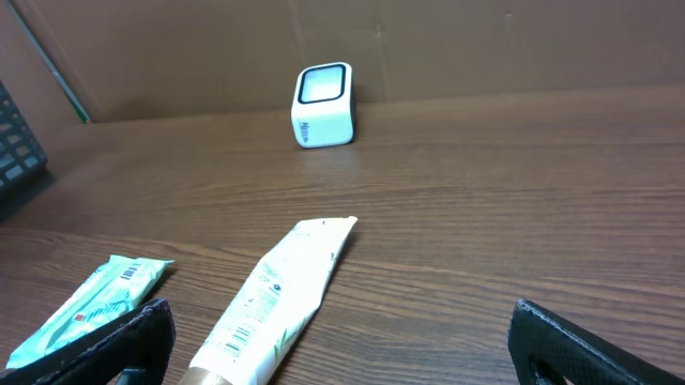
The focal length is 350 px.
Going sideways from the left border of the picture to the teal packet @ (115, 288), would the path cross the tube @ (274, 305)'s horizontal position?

no

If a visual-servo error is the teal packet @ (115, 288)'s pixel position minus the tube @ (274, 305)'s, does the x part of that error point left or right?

left

